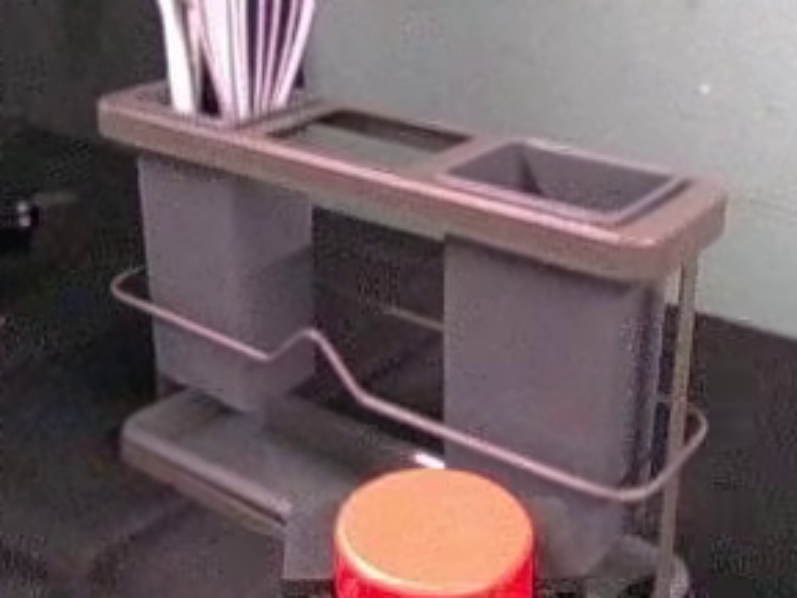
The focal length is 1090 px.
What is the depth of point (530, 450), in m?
0.341
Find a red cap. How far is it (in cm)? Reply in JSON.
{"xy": [434, 591], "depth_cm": 12.1}
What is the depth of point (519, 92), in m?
0.982
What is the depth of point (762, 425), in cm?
49.5
